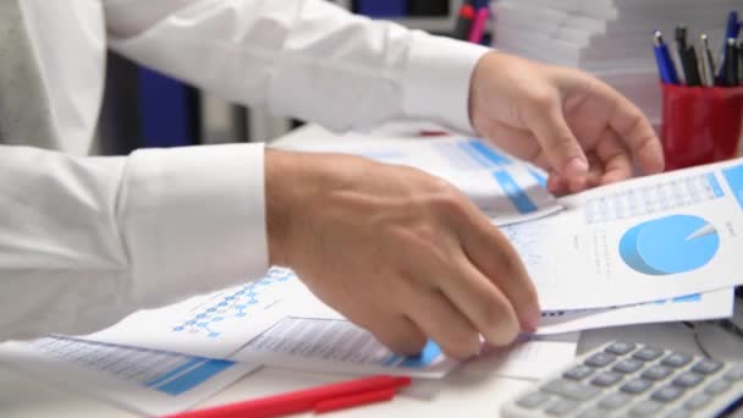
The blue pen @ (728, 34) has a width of 0.8 centimeters.
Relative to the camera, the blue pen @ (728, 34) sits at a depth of 89.2 centimeters.
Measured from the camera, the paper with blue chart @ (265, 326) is 65.7 centimeters away.
